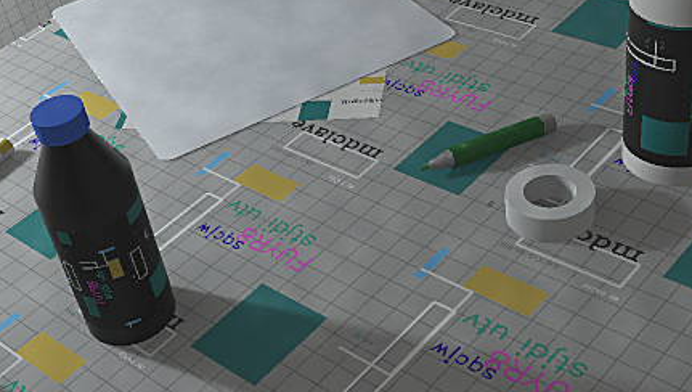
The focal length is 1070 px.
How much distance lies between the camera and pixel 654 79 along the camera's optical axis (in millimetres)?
652

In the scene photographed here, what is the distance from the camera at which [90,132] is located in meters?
0.582

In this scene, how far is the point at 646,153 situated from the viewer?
0.689 metres

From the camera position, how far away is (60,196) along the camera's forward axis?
0.577 m

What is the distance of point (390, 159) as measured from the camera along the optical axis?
755mm

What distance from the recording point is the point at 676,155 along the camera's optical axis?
678 mm

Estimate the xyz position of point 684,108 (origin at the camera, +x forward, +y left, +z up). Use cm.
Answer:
(65.6, -20.0, 5.2)

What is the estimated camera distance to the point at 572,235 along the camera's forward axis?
0.667 m

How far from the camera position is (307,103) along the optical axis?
2.699ft

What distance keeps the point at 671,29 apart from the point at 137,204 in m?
0.320

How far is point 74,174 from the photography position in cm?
57.3

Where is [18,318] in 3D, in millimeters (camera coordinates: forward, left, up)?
(678, 213, -80)

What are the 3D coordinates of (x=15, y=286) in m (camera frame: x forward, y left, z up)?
(0.703, 0.223, -0.061)
